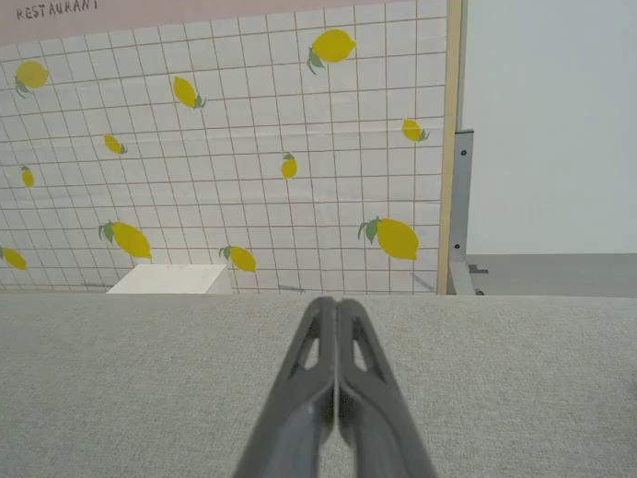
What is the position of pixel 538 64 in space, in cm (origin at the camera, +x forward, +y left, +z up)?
(90.0, -43.0, 33.8)

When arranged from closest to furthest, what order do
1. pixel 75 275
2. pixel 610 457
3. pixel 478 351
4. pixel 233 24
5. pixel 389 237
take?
pixel 610 457 → pixel 478 351 → pixel 233 24 → pixel 389 237 → pixel 75 275

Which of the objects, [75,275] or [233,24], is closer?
[233,24]

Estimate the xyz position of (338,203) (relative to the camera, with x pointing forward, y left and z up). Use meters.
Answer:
(0.908, -0.041, 0.070)

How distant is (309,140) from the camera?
866mm

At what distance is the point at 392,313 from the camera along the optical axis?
399mm

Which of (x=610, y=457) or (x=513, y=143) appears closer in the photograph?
(x=610, y=457)

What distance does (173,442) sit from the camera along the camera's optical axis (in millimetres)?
272

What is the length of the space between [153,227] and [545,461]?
3.043ft

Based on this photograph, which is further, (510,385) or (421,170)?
(421,170)

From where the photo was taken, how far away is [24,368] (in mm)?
356

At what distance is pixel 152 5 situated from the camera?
815 millimetres

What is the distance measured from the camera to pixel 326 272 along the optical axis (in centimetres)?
97.7

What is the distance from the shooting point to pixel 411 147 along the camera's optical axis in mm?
838

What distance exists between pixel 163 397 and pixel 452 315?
242 mm

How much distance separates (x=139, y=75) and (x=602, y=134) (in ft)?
3.019

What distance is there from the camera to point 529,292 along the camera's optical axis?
110.8 centimetres

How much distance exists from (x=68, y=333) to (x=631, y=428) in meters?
0.436

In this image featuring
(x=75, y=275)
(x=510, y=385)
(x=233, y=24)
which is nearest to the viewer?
(x=510, y=385)

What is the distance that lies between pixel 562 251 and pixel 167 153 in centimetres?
90.1

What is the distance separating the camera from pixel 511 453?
24.6 centimetres

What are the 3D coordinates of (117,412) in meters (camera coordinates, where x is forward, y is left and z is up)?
(0.300, 0.136, -0.117)

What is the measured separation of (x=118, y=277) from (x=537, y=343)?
3.262ft
